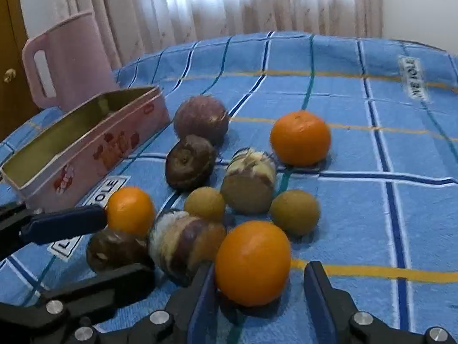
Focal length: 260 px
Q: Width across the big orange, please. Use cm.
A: About 3.3 centimetres.
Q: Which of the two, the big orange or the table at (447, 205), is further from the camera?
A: The table.
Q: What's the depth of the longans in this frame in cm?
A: About 14.0 centimetres.
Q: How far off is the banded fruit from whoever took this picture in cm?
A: About 11.6 centimetres.
